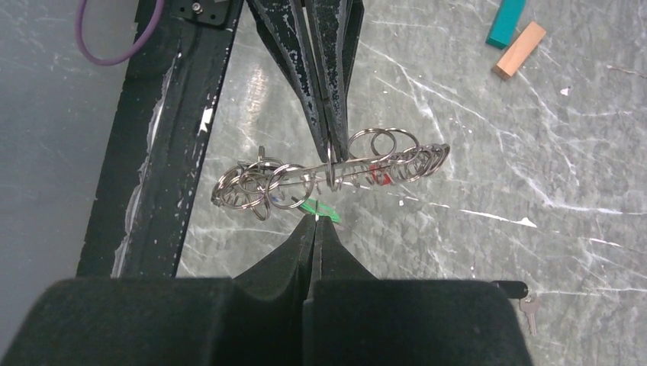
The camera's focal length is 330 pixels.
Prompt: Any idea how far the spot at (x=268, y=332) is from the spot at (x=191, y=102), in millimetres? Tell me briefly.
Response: Approximately 421 millimeters.

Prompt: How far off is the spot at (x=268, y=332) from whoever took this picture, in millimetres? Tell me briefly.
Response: Approximately 51 millimeters.

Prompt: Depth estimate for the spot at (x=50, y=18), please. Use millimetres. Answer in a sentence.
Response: The depth is 418 millimeters.

